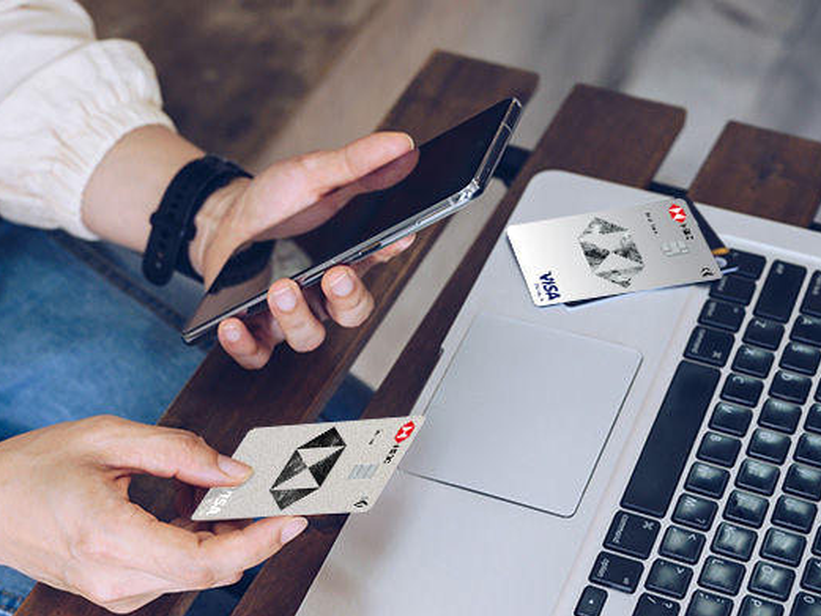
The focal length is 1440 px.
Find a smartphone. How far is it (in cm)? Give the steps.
Position in the image: (361, 218)
Edges: (182, 331), (519, 114)
Size in the image = √((519 − 182)² + (331 − 114)²) = 401 px
Real size ≈ 16.2 cm
Distance = focal length × real size / size in the image = 1440 × 16.2 / 401 = 58.2 cm
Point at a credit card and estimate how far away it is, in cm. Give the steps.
Position in the image: (312, 468)
Edges: (191, 515), (423, 423)
Size in the image = √((423 − 191)² + (515 − 423)²) = 250 px
Real size ≈ 8.9 cm
Distance = focal length × real size / size in the image = 1440 × 8.9 / 250 = 51.3 cm
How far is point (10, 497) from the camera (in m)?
0.534
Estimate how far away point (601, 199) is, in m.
0.610
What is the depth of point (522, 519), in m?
0.522
